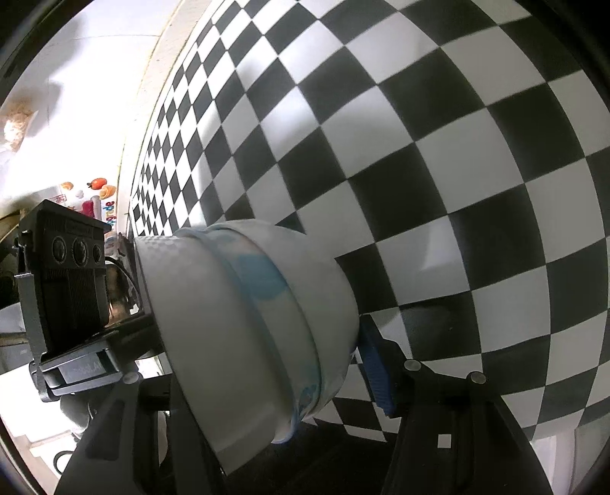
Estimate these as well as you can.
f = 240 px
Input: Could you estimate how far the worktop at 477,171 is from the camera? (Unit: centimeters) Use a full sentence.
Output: The depth of the worktop at 477,171 is 7.3 centimeters.
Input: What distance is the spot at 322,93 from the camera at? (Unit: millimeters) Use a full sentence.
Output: In camera coordinates, the spot at 322,93 has a depth of 110 millimeters.
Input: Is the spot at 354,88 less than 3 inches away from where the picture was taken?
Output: No
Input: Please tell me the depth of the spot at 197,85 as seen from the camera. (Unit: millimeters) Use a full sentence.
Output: Along the camera's viewing axis, the spot at 197,85 is 193 millimeters out.
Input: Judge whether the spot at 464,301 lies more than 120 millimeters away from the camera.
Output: No
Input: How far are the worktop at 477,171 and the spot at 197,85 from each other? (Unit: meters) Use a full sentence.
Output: As the crow flies, the worktop at 477,171 to the spot at 197,85 is 0.279 meters.
